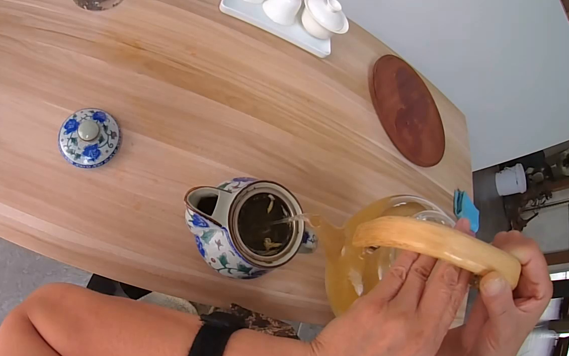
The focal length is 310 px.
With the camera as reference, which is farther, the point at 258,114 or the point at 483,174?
the point at 483,174

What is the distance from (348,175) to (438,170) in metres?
0.29

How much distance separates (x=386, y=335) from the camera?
16.0 centimetres

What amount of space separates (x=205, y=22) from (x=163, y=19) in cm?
6.5

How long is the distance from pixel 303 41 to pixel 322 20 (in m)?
0.05

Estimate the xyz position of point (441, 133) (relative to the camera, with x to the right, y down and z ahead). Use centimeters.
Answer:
(38.0, -10.3, 66.2)

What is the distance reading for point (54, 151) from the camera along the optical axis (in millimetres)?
273

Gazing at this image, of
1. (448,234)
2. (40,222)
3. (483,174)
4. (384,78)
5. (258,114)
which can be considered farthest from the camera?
(483,174)

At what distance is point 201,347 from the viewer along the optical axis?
0.16 meters

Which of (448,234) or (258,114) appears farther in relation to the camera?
(258,114)

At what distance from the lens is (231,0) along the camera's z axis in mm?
444

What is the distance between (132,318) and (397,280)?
178 mm

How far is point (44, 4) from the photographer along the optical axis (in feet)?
0.94

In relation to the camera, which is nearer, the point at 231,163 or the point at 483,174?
the point at 231,163

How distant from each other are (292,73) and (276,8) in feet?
0.39

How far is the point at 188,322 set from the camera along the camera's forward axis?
183mm

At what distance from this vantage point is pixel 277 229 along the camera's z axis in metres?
0.33

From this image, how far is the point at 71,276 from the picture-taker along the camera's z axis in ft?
2.54

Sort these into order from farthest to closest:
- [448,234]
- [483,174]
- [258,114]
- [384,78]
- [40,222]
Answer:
[483,174] > [384,78] > [258,114] > [40,222] > [448,234]

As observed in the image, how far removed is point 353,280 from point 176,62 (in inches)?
13.38

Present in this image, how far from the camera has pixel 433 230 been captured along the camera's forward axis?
0.16 m

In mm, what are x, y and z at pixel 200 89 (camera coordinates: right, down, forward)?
(-107, -118, 389)

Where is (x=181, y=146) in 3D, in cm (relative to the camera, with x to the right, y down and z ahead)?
(-12.3, -3.8, 35.5)
